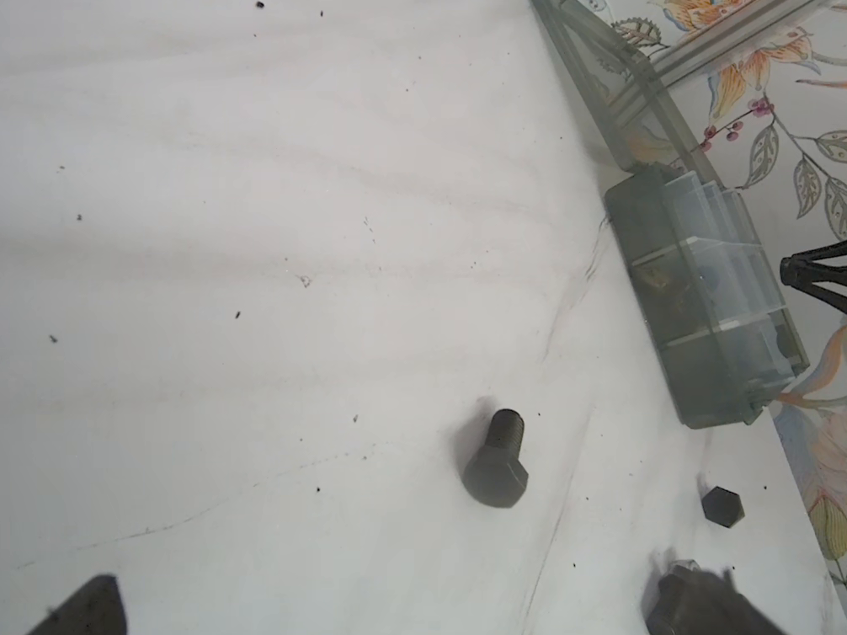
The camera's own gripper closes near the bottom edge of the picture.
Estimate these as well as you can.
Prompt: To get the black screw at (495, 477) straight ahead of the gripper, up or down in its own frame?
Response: down

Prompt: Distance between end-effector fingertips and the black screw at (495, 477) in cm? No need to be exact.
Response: 15 cm

